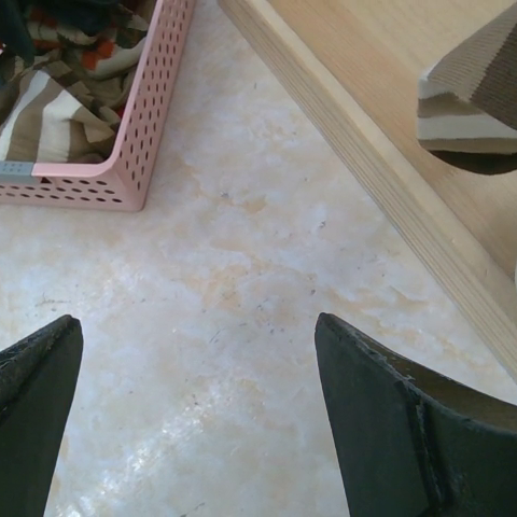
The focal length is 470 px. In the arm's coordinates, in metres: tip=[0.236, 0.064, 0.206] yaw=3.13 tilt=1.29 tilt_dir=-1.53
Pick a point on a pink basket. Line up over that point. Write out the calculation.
Pink basket: at (103, 185)
Spot straight below the gripper: (250, 403)
Offset right in the image ≈ -0.105 m
Offset up in the image ≈ 0.158 m
Image right, in the arm's axes = (cos(yaw), sin(yaw)) = (cos(3.13), sin(3.13)) = (-1.000, 0.012)
Image up, in the arm's axes = (-sin(yaw), cos(yaw)) = (-0.012, -1.000)
Move = offset right × image right + offset up × image up = -0.105 × (-1.000, 0.012) + 0.158 × (-0.012, -1.000) = (0.103, -0.159) m
New position = tip + move = (0.236, 0.064) + (0.103, -0.159) = (0.339, -0.095) m
Distance to move = √(0.103² + (-0.159)²) = 0.189 m
Lined up before moving (within 0.02 m)? 0.189 ≥ 0.02, so no
